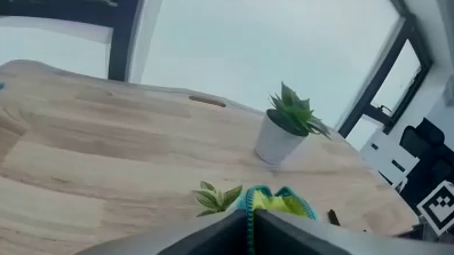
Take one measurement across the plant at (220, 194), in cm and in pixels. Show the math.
True size: about 5.1 cm
Endpoints: (197, 199), (241, 191)
Size in the image = sqrt((241 - 197)^2 + (199 - 191)^2) = 45 px
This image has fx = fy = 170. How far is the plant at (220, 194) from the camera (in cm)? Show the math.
Depth = focal length * true size / size in the image = 170 * 5.1 / 45 = 19.3 cm
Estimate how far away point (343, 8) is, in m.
0.83
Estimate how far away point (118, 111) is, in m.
0.32
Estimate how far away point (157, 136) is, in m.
0.32
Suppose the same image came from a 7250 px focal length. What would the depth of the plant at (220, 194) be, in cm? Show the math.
Depth = focal length * true size / size in the image = 7250 * 5.1 / 45 = 821.7 cm
